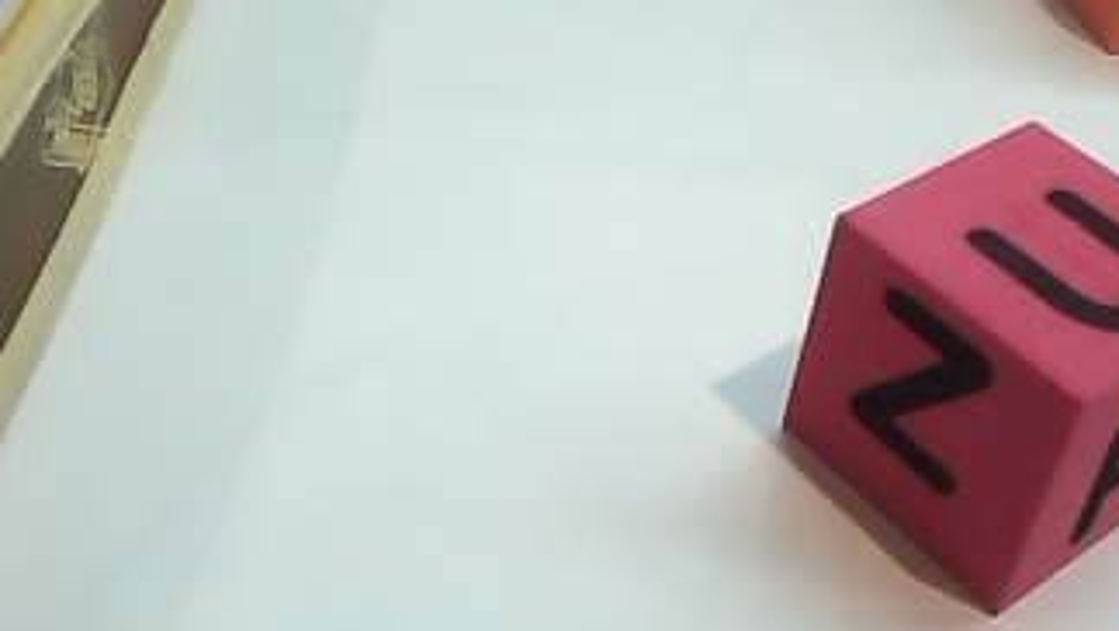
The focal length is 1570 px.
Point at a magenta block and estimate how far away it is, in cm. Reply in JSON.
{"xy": [1034, 355], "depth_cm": 23.0}
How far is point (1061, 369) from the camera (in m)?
0.229
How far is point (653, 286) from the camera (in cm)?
30.6
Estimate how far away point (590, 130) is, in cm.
34.4
